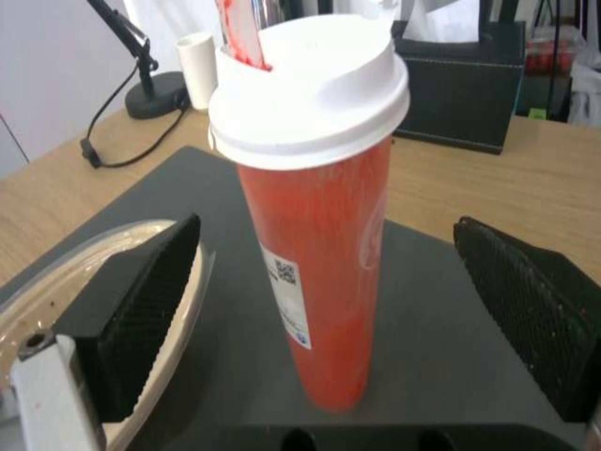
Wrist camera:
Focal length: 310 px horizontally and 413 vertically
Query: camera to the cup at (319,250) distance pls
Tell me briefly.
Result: About 135 mm.
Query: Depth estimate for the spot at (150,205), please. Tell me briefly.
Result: Estimated at 425 mm.
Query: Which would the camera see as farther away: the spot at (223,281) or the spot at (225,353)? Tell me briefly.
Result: Probably the spot at (223,281).
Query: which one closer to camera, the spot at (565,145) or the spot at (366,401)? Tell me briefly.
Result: That's the spot at (366,401).
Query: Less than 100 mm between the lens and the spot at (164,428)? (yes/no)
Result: No.
